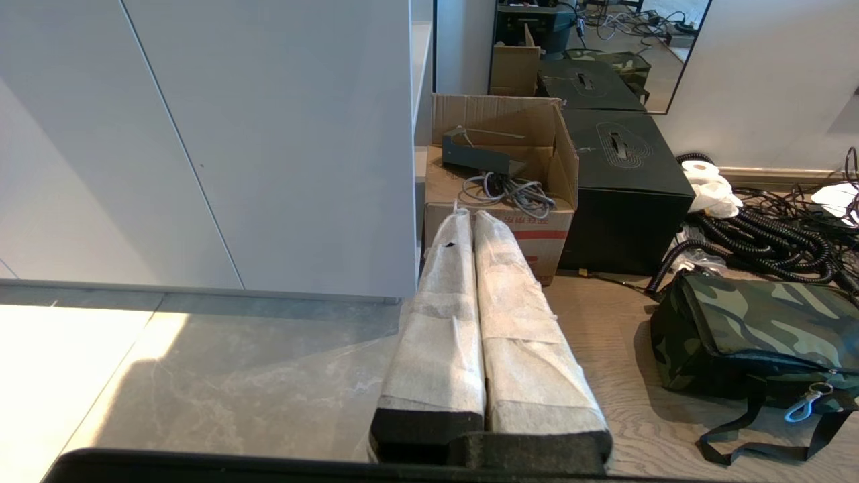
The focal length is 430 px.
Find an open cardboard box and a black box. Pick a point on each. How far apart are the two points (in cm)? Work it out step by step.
Open cardboard box: at (549, 227), depth ≈ 90.5 cm
Black box: at (620, 188), depth ≈ 90.2 cm
Difference across the image ≈ 16.9 cm
Depth difference = 90.5 - 90.2 = 0.3 cm
Straight-line distance = sqrt(difference across the image^2 + depth difference^2) = sqrt(16.9^2 + 0.3^2) = 16.9 cm
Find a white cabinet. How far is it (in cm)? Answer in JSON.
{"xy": [268, 134], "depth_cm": 61.5}
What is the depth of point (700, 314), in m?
0.76
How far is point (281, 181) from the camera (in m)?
0.67
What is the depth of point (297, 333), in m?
0.92
